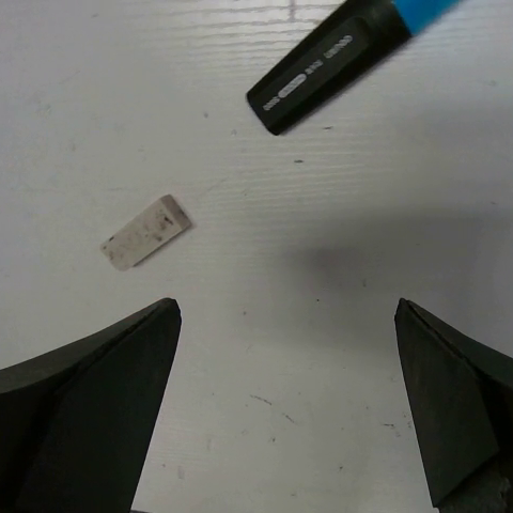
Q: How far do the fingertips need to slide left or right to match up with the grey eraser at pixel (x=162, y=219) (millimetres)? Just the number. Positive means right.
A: -70
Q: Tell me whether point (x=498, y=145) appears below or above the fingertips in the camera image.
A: above
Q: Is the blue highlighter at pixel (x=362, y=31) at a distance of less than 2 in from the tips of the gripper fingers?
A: no
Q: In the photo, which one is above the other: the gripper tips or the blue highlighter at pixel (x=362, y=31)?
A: the blue highlighter at pixel (x=362, y=31)
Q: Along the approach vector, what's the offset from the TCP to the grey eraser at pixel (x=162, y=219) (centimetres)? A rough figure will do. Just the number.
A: 8
